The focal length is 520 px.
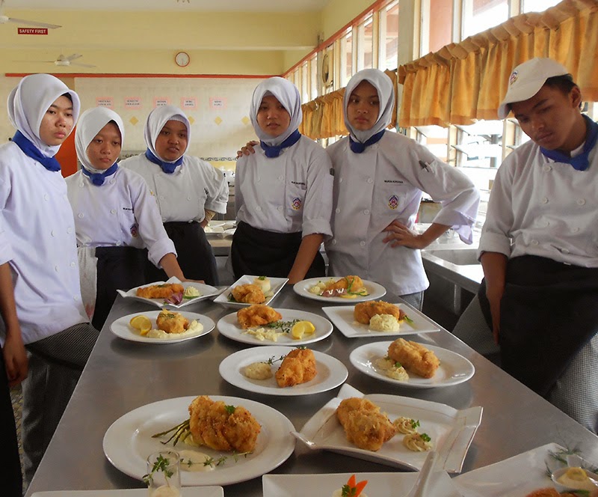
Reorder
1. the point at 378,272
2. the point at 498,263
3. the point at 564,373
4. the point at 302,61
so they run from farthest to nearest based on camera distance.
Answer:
1. the point at 302,61
2. the point at 378,272
3. the point at 498,263
4. the point at 564,373

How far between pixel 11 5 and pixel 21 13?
18 cm

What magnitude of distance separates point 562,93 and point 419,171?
2.48 feet

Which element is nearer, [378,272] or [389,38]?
[378,272]

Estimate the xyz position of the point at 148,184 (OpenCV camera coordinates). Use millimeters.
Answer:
(-860, -365, 2996)

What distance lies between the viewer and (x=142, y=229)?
2.54 m

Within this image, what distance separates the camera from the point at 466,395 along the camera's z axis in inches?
45.6

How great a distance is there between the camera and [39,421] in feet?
6.61

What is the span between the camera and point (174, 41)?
770 cm

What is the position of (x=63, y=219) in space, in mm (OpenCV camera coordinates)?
(-977, -120, 2182)

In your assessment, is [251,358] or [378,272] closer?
[251,358]

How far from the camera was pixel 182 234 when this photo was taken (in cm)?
303

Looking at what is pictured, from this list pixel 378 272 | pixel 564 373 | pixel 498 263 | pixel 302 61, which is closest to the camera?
pixel 564 373

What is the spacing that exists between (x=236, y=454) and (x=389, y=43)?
18.9ft

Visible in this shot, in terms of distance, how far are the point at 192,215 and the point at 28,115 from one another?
1.15m

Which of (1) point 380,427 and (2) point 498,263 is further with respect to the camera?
(2) point 498,263

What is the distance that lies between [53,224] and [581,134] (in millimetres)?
2026

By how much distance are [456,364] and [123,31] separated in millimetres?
7790

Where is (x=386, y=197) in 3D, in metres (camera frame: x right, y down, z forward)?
(0.42, -0.25, 2.53)

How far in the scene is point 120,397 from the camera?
1.14m

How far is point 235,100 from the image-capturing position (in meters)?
9.98

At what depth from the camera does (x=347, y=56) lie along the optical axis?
7090mm

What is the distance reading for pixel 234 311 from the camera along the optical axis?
5.87 ft
